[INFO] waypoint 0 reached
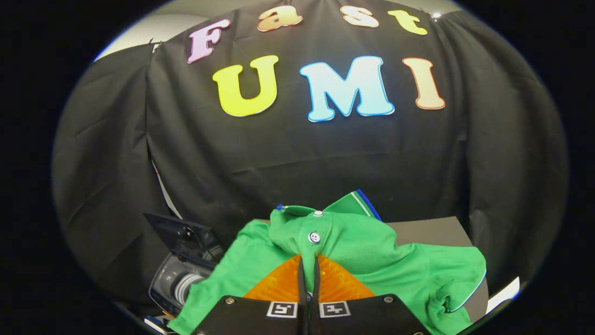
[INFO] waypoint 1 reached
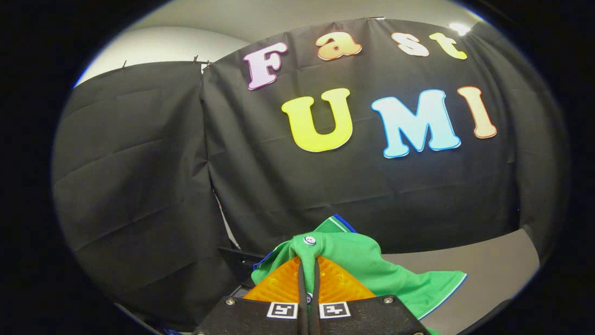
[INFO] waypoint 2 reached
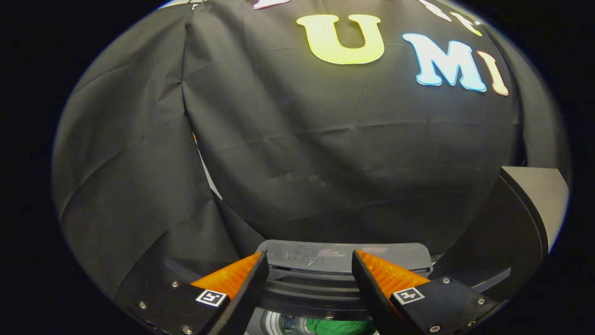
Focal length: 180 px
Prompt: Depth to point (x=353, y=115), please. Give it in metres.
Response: 0.597 m

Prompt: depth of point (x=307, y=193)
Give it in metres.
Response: 0.739 m

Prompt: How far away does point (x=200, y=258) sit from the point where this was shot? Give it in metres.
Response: 0.563 m

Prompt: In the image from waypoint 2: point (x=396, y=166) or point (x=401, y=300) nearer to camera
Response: point (x=401, y=300)

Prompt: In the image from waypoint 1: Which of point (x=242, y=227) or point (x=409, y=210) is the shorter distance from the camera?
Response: point (x=409, y=210)

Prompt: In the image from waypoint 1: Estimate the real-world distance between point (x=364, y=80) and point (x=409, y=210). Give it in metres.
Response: 0.718 m

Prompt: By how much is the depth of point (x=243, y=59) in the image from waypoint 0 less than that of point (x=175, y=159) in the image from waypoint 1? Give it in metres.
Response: 0.105 m

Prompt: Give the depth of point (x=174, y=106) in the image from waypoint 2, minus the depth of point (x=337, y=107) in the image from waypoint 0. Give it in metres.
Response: -0.182 m

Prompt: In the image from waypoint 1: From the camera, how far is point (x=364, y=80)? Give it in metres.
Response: 0.696 m

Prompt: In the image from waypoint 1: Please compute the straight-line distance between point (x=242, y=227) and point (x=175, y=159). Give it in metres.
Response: 0.557 m

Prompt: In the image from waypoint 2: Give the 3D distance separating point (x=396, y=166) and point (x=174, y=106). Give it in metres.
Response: 0.903 m

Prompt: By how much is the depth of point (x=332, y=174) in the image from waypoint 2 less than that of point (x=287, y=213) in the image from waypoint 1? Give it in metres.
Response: 0.163 m

